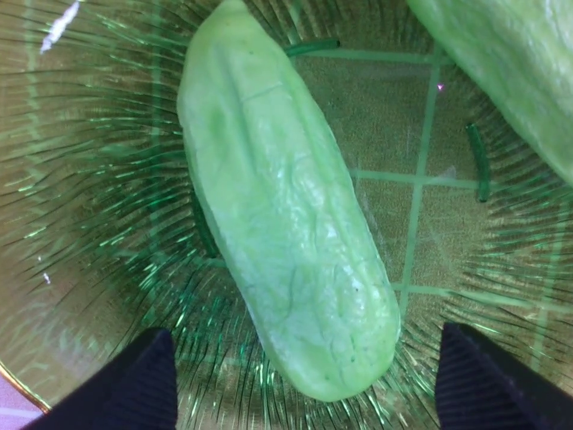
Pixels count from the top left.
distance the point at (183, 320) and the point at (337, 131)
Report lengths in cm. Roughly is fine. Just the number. 9
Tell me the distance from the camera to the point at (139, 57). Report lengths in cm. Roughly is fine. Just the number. 19
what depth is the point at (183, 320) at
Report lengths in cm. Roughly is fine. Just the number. 21
